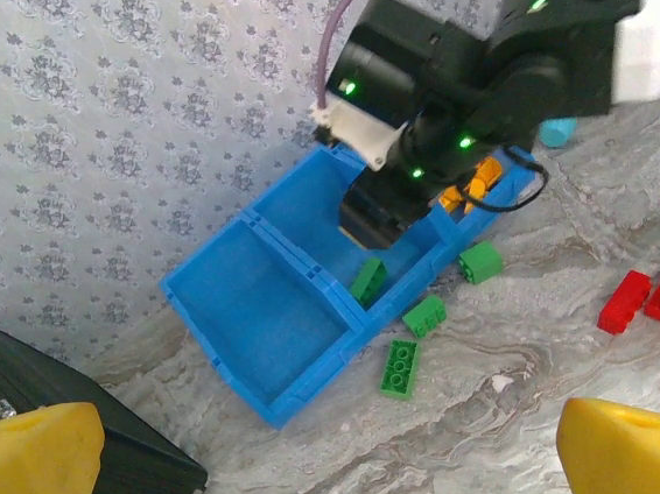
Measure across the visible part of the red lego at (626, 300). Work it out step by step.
True span ≈ 6.8 cm
Opposite edges: (606, 330), (644, 275)
Span in pixels = √((644 − 606)² + (330 − 275)²) = 67 px
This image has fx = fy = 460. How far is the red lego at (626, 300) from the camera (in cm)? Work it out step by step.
Depth = focal length × true span / span in pixels = 460 × 6.8 / 67 = 46.7 cm
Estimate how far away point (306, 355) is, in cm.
59.3
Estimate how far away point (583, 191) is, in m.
0.590
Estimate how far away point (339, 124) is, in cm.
38.6
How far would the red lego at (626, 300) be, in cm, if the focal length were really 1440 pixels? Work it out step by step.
Depth = focal length × true span / span in pixels = 1440 × 6.8 / 67 = 146.1 cm
